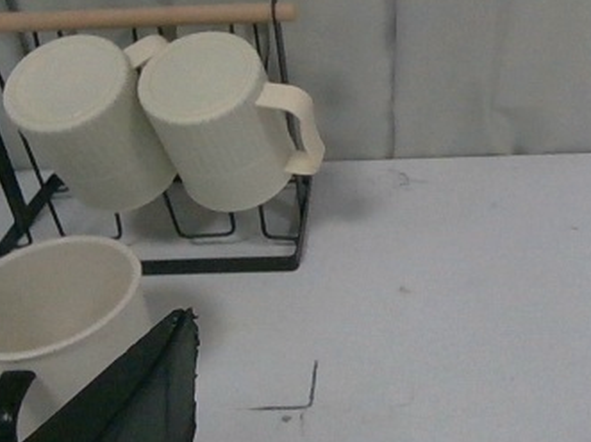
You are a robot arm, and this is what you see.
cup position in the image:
(x=49, y=316)
